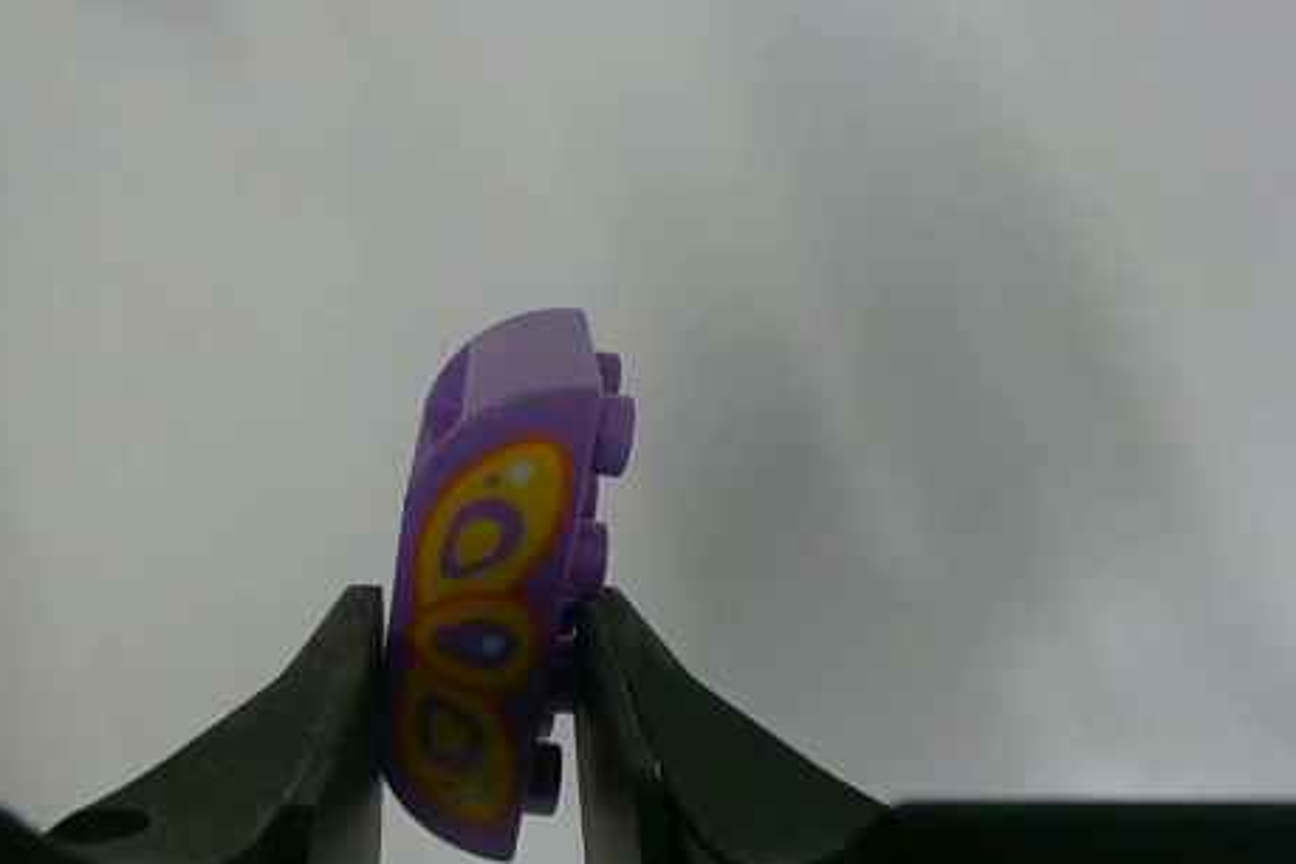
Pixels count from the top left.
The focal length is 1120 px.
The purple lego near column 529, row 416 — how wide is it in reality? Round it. Around 1 inch across.
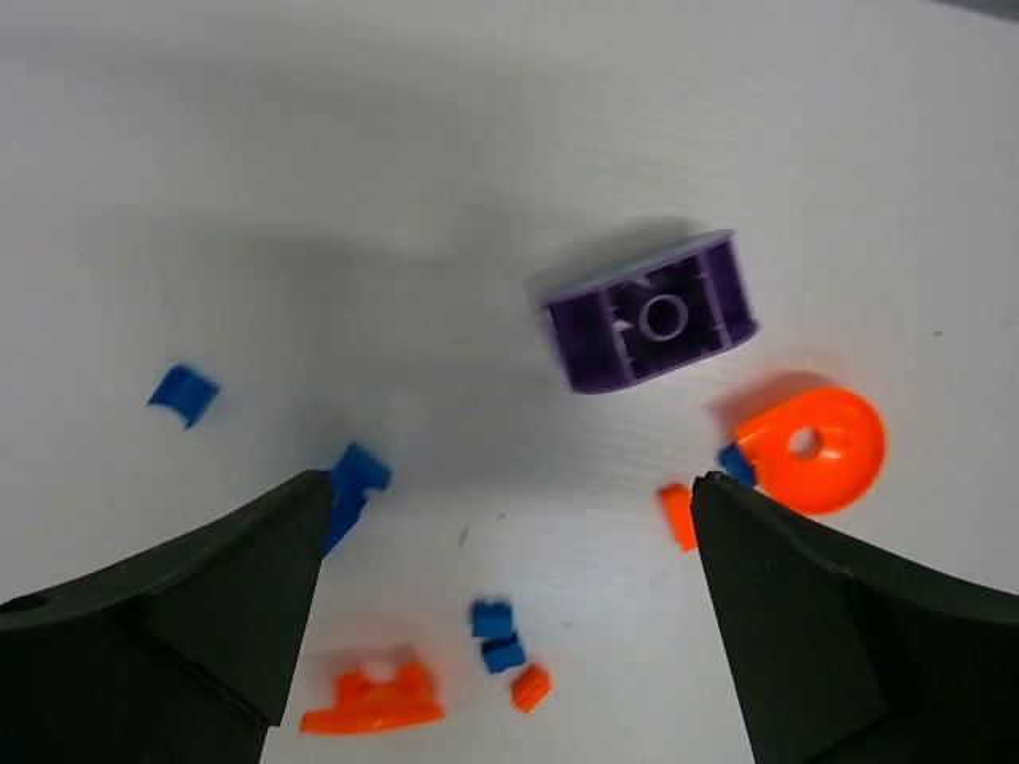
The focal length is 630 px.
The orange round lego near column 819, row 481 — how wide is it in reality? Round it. Around 2 inches across.
